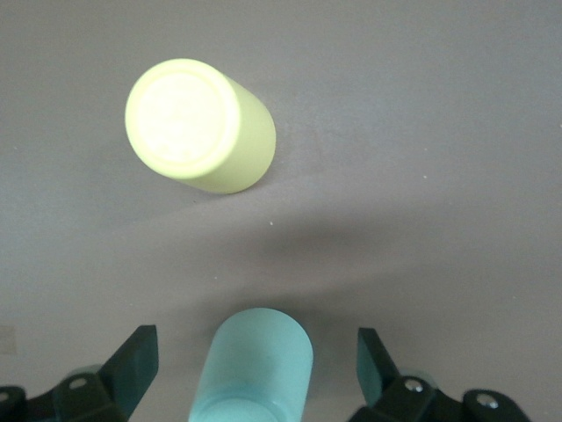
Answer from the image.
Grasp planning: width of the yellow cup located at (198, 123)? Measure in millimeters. ~55 mm
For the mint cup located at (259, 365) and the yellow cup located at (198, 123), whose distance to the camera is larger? the mint cup
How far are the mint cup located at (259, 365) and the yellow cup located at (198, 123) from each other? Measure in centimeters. ~13 cm
